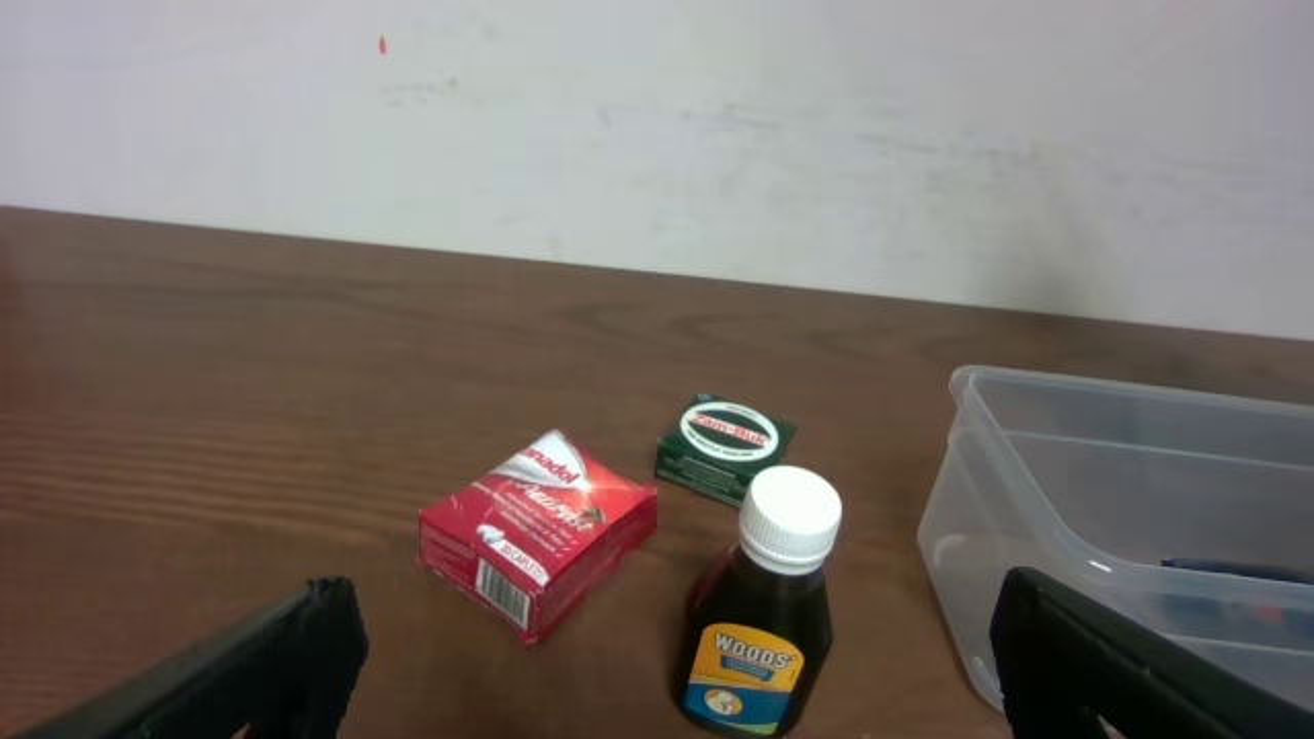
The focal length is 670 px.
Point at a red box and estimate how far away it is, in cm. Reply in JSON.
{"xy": [526, 536], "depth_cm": 28.1}
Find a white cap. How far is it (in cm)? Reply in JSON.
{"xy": [791, 510], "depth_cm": 20.4}
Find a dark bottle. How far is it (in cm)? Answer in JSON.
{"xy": [754, 645], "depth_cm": 22.2}
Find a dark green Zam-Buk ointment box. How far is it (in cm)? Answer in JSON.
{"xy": [727, 440], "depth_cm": 37.2}
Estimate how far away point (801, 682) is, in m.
0.233
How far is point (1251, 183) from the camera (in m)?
0.575
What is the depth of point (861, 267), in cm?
61.6
